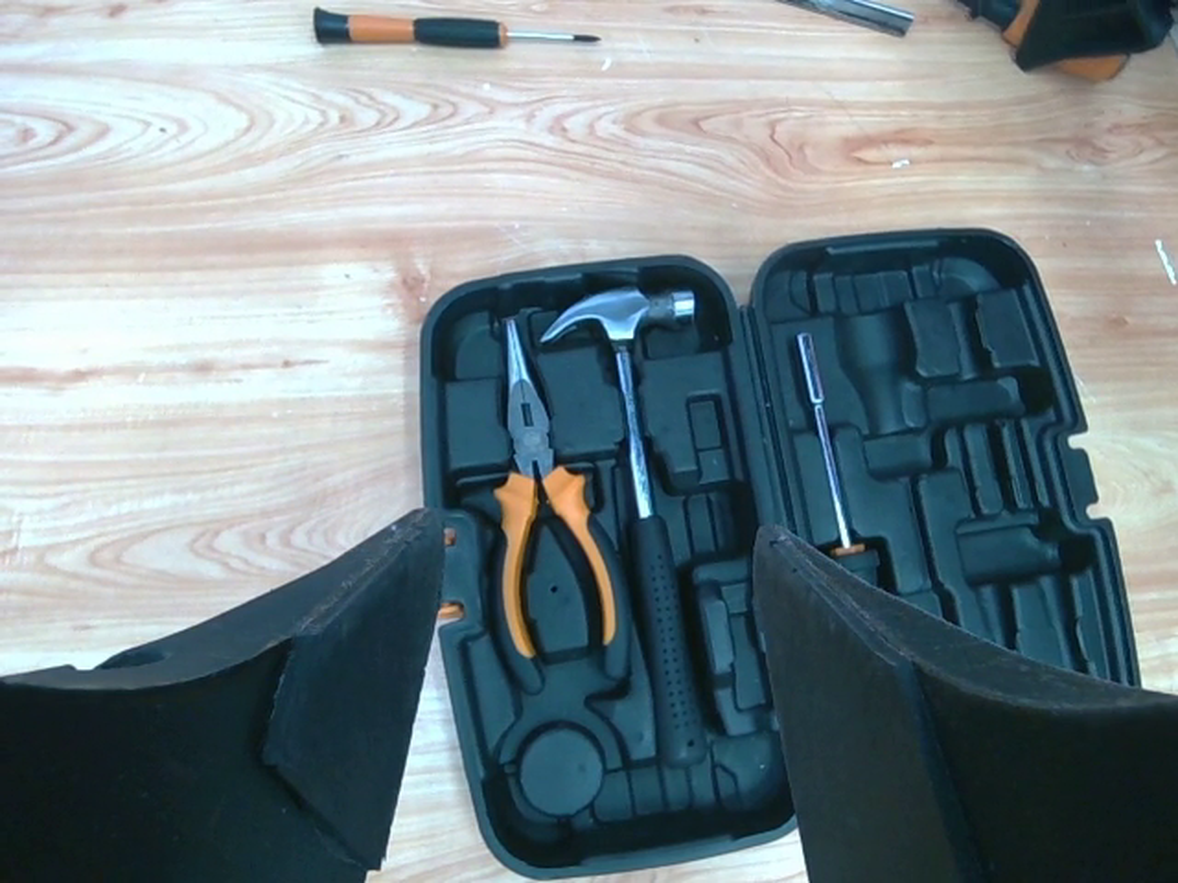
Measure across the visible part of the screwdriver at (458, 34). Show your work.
Real span ≈ 12.6 cm
Endpoints: (313, 25), (564, 42)
Span in pixels = √((564 − 313)² + (42 − 25)²) = 252 px
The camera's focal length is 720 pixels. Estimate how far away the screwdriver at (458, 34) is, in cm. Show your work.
Distance = focal length × real span / span in pixels = 720 × 12.6 / 252 = 36.0 cm
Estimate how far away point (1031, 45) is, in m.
0.381
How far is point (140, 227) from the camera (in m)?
0.340
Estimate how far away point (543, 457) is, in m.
0.316
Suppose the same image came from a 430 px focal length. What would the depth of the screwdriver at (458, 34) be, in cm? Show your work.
Distance = focal length × real span / span in pixels = 430 × 12.6 / 252 = 21.5 cm
